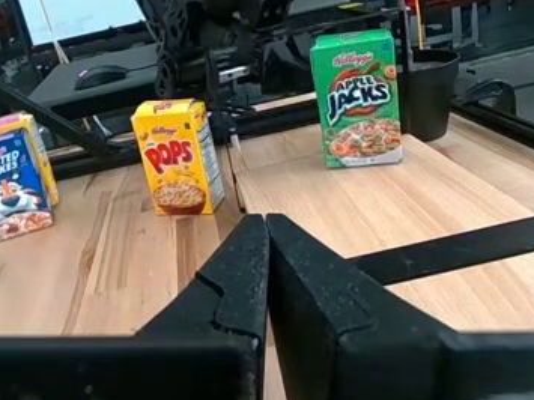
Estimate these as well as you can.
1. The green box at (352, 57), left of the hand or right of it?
right
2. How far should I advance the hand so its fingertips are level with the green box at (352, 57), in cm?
35.3
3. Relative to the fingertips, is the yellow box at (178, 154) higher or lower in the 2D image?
higher
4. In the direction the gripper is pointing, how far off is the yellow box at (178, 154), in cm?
40.6
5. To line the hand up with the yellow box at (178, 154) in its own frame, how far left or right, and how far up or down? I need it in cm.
left: 6.6 / down: 13.8
